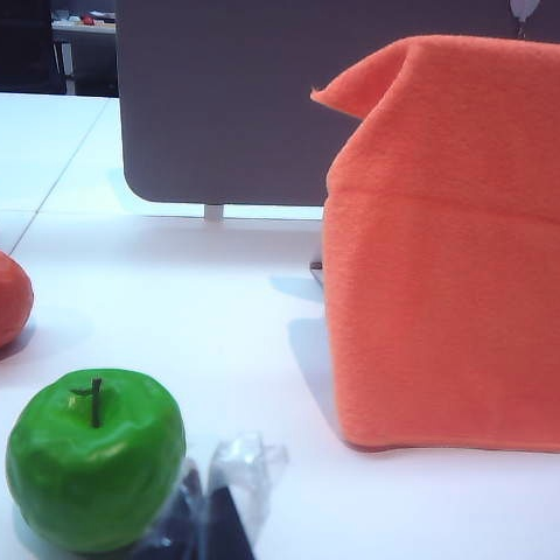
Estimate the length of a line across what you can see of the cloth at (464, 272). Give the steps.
Physical span ≈ 24.2 cm
Edges: (464, 36), (464, 447)
Span in the image = 447 - 36 = 411 px
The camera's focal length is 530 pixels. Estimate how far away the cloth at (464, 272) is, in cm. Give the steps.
Depth = focal length × physical span / span in the image = 530 × 24.2 / 411 = 31.2 cm
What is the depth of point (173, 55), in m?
0.532
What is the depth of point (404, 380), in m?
0.319
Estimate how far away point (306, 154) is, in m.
0.599
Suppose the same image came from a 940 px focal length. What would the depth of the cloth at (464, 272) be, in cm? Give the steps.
Depth = focal length × physical span / span in the image = 940 × 24.2 / 411 = 55.3 cm
